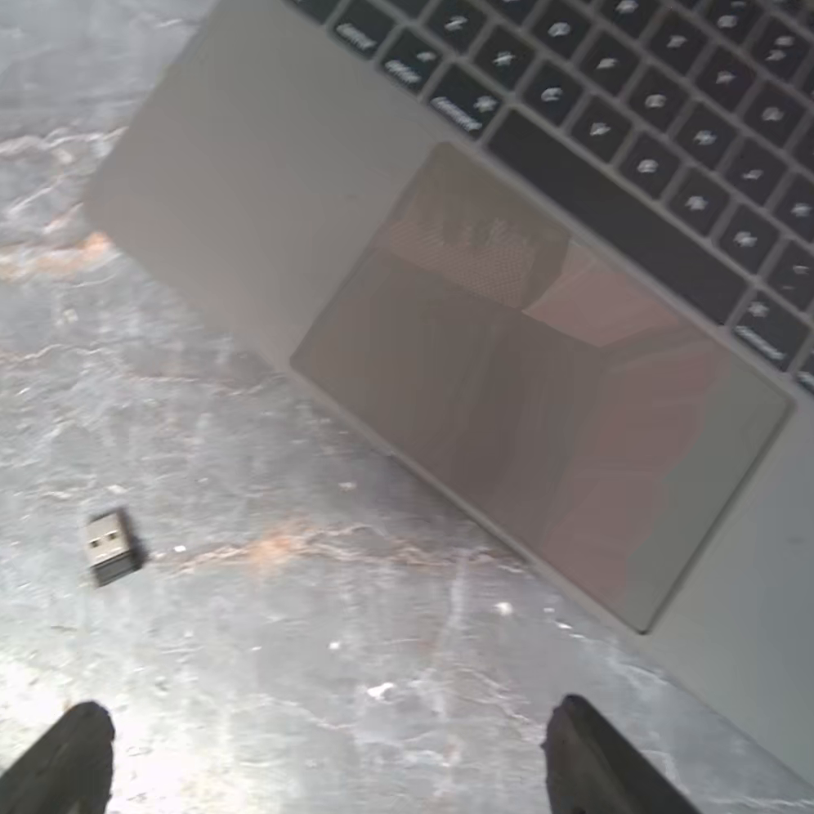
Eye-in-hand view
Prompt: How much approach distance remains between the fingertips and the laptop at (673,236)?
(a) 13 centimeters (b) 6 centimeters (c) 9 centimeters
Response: a

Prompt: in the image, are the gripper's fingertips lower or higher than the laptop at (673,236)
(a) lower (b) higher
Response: a

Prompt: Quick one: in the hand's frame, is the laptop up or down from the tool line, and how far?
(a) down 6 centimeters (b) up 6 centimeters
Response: b

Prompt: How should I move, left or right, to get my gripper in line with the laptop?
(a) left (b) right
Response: b

